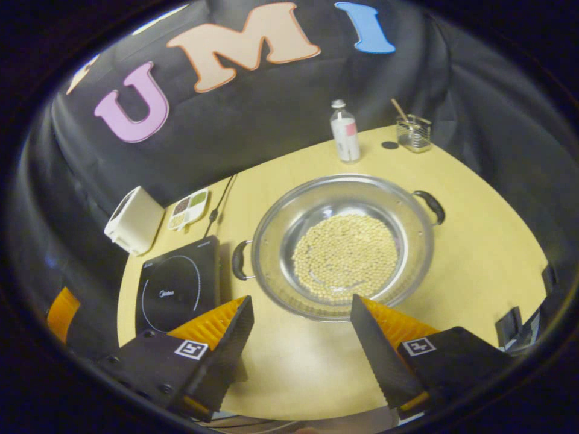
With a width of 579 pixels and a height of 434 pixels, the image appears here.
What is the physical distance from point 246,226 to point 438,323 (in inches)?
17.48

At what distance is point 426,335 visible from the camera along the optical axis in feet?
0.211

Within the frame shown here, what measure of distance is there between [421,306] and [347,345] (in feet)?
0.414

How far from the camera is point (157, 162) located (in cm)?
51.9

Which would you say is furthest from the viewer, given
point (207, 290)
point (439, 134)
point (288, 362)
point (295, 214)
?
point (439, 134)

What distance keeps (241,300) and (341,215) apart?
0.282 meters

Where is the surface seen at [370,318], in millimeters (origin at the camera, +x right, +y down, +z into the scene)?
(50, 72, 98)

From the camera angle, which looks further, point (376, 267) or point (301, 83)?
point (301, 83)

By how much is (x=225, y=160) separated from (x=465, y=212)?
0.680m

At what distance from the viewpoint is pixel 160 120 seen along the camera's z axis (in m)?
0.410

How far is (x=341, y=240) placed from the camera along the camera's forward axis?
1.090ft

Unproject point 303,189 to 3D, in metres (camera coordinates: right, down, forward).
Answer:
(0.026, -0.058, 0.358)

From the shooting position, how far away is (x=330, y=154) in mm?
547

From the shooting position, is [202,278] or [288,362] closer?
[288,362]

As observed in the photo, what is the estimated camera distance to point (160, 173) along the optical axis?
0.558 meters

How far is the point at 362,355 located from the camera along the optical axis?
189 mm

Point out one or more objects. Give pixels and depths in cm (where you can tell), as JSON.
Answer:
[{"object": "induction cooktop", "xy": [174, 290], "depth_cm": 30.7}, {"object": "desk", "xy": [474, 254]}, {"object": "near-cooktop handle", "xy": [240, 260]}]

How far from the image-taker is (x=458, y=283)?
19.7 cm
